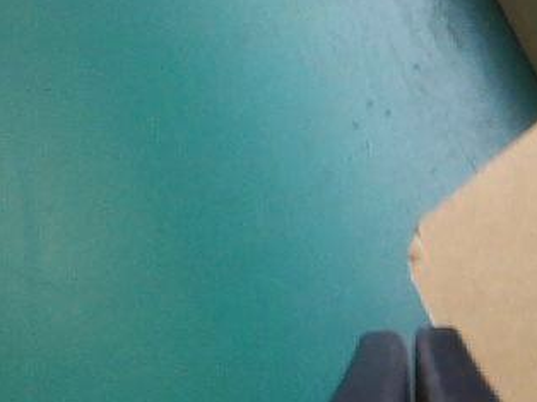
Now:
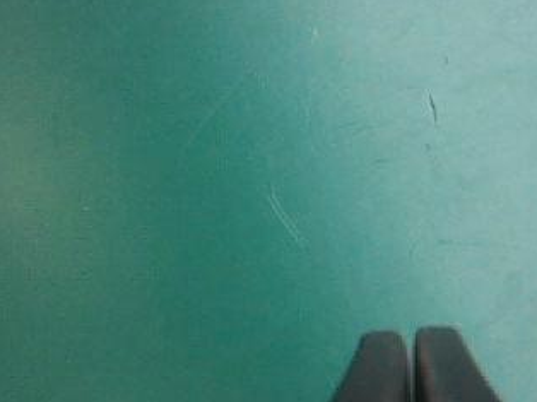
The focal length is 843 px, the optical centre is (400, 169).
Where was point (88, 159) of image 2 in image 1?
out of view
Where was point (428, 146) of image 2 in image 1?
out of view
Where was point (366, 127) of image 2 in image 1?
out of view
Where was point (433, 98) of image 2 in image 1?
hidden
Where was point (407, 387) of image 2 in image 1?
on the gripper
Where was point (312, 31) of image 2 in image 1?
hidden
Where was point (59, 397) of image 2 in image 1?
out of view
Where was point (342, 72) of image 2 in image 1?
hidden
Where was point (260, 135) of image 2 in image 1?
out of view
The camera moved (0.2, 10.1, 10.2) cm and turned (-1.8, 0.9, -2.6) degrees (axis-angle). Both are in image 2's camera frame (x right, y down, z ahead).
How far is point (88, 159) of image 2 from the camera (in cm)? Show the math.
Match in image 1: out of view, so can't triangulate
Estimated depth ≈ 23.8 cm
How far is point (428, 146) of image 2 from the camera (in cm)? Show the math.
Match in image 1: out of view, so can't triangulate
Estimated depth ≈ 23.3 cm
